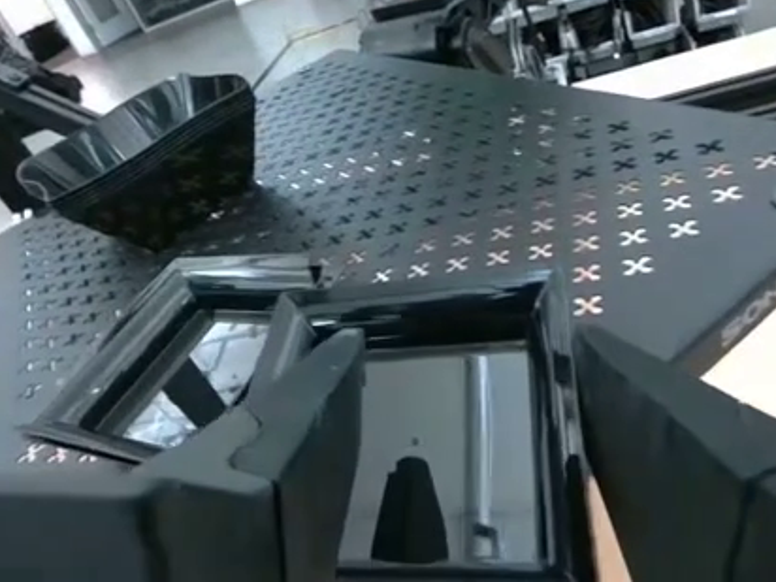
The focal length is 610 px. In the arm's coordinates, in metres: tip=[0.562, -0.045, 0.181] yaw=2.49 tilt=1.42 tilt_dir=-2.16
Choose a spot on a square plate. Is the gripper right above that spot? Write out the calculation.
Square plate: at (447, 422)
Going straight down, the gripper lands at: (486, 408)
Gap right in the picture ≈ -0.008 m
Gap up in the picture ≈ -0.001 m
Picture right, in the arm's axes = (cos(yaw), sin(yaw)) = (cos(2.49), sin(2.49)) = (-0.795, 0.606)
Picture up, in the arm's axes = (-sin(yaw), cos(yaw)) = (-0.606, -0.795)
Move = gap right · picture right + gap up · picture up = -0.008 · (-0.795, 0.606) + (-0.001) · (-0.606, -0.795) = (0.007, -0.004) m
Goal = tip + move = (0.562, -0.045) + (0.007, -0.004) = (0.569, -0.049) m
Distance to move = √(0.007² + (-0.004)²) = 0.008 m
Lined up (within 0.02 m)? 0.008 < 0.02, so yes
